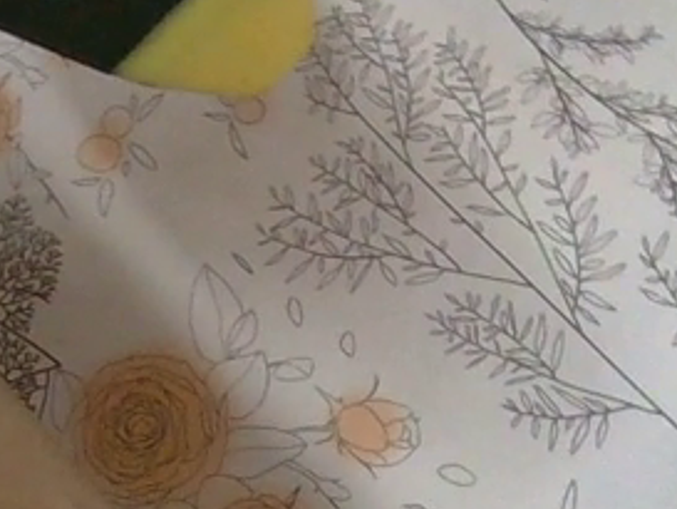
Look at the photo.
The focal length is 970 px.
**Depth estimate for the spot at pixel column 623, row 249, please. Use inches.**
It's roughly 9.4 in from the lens.

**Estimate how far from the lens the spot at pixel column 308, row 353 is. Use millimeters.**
Roughly 237 mm.

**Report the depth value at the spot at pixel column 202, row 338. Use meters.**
Around 0.241 m.

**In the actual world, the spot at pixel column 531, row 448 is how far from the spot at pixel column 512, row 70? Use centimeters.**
~9.5 cm

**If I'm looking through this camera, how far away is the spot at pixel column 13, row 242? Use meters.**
Its depth is about 0.255 m.

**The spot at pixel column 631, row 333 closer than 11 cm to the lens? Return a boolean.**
false

